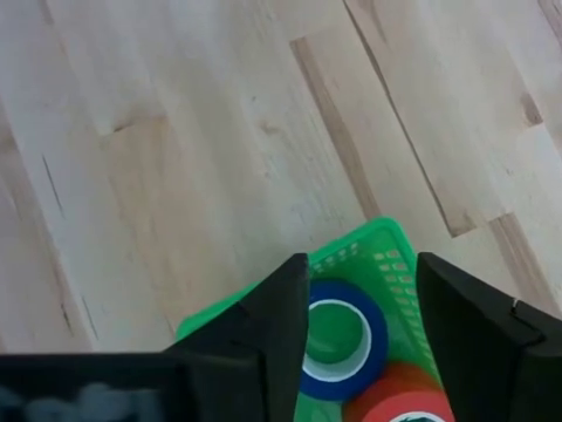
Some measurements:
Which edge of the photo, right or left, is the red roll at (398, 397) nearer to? Right
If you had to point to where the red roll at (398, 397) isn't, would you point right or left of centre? Left
